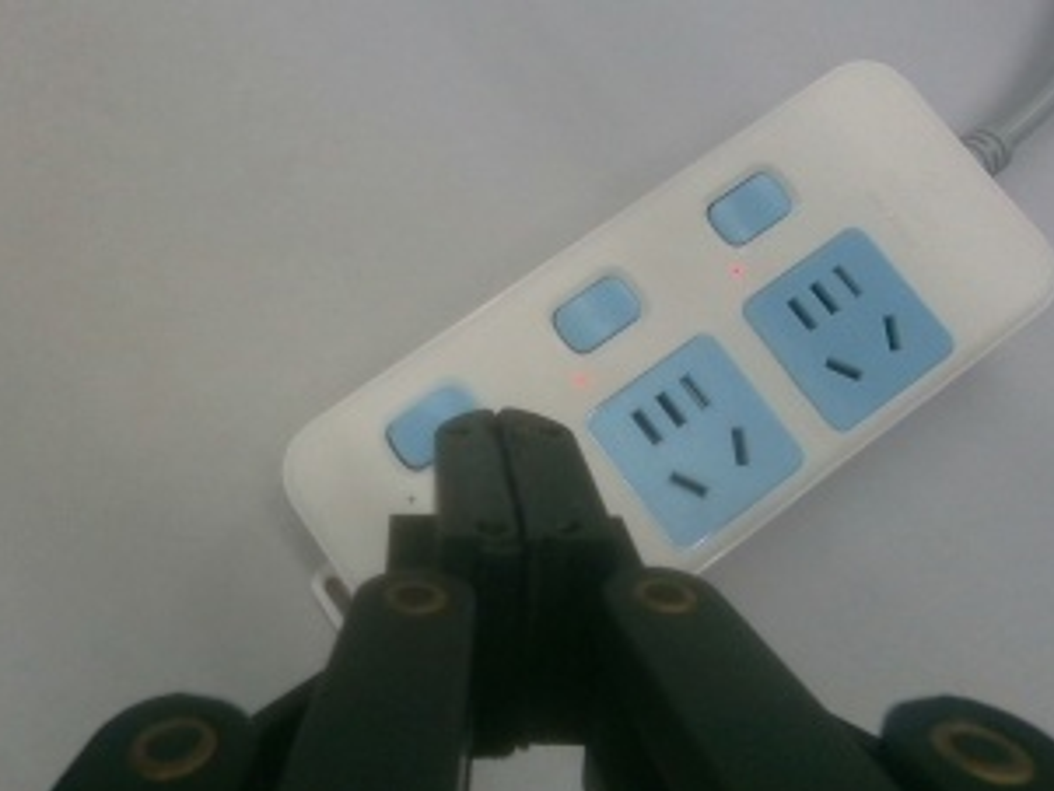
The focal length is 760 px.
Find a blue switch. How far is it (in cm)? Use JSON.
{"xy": [754, 204], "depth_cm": 16.5}
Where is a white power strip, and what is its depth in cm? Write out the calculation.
Location: (758, 316)
Edges: (577, 245), (764, 521)
Span in the image = sqrt((764 - 577)^2 + (521 - 245)^2) = 333 px
Physical span ≈ 6.9 cm
Depth = focal length * physical span / span in the image = 760 * 6.9 / 333 = 15.7 cm
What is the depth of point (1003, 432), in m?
0.186
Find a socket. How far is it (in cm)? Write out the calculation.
Location: (842, 320)
Edges: (800, 265), (898, 392)
Span in the image = sqrt((898 - 800)^2 + (392 - 265)^2) = 160 px
Physical span ≈ 3.3 cm
Depth = focal length * physical span / span in the image = 760 * 3.3 / 160 = 15.7 cm
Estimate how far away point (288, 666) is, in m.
0.174
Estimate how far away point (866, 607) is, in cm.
17.8
